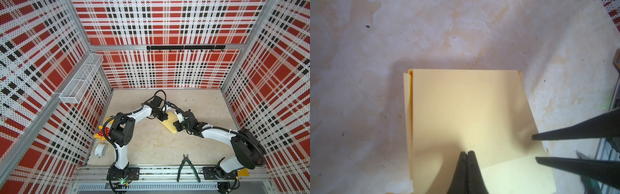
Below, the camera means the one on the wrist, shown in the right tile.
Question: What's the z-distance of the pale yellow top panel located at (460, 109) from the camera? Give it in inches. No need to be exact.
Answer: Roughly 5 in from the viewpoint.

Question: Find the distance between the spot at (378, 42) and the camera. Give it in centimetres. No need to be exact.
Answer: Estimated at 14 cm.

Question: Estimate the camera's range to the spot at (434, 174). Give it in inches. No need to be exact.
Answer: About 4 in from the camera.

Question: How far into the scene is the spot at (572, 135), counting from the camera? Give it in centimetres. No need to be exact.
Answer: It's about 9 cm away.

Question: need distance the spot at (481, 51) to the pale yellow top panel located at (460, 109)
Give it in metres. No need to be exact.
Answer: Approximately 0.12 m.

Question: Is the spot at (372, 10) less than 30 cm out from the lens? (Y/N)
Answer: Y

